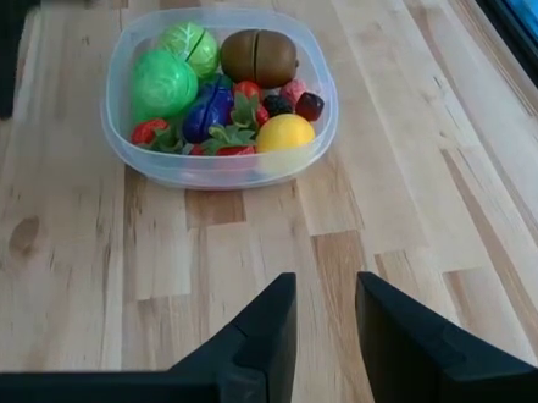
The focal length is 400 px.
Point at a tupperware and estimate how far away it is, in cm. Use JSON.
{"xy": [184, 171], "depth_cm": 25.4}
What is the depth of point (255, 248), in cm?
28.6
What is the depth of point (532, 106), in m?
0.397
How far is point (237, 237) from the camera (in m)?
0.289
